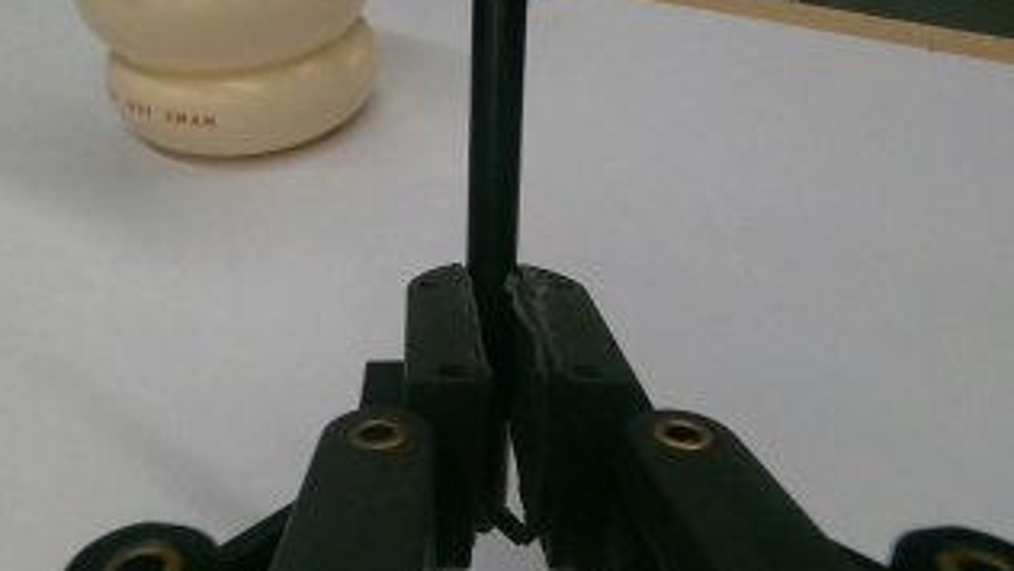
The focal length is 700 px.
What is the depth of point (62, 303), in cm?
19.9
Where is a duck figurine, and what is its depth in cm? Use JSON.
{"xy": [223, 4], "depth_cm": 21.0}
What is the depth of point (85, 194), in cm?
23.9
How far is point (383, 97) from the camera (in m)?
0.286
